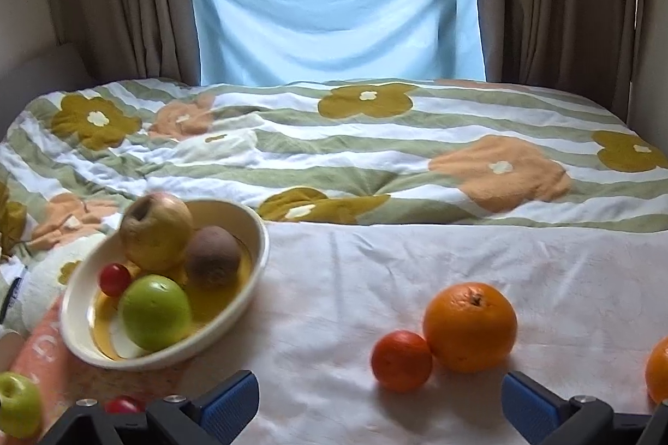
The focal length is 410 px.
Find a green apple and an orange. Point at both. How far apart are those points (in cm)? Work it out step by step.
Green apple: at (155, 314), depth ≈ 24.8 cm
Orange: at (470, 324), depth ≈ 23.7 cm
Gap in the image plane ≈ 20.7 cm
Depth gap = 24.8 - 23.7 = 1.1 cm
Straight-line distance = sqrt(gap in the image plane^2 + depth gap^2) = sqrt(20.7^2 + 1.1^2) = 20.7 cm
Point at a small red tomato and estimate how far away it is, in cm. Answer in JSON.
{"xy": [115, 277], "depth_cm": 31.0}
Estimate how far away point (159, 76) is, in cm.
133.7
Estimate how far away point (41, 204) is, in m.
0.761
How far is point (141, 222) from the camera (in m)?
0.303
